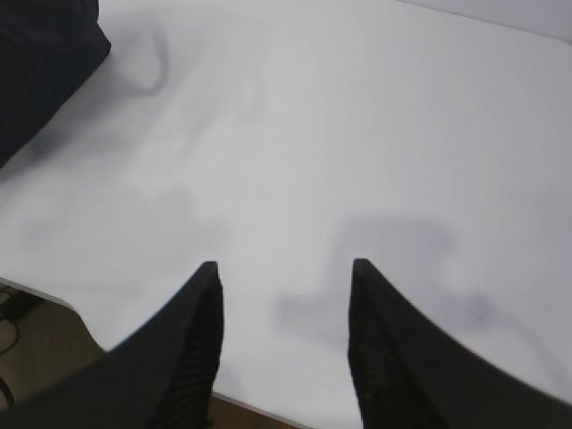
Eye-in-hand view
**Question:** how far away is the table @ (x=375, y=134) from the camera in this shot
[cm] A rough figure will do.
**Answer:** 48 centimetres.

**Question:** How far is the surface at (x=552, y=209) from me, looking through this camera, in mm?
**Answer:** 438 millimetres from the camera.

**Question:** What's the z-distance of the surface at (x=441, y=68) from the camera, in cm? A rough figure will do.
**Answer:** Its depth is about 56 centimetres.

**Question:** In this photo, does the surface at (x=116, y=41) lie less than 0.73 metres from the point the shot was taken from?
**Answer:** Yes

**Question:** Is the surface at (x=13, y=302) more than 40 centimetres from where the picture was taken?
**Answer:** Yes

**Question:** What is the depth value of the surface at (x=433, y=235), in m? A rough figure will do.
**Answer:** 0.41 metres.

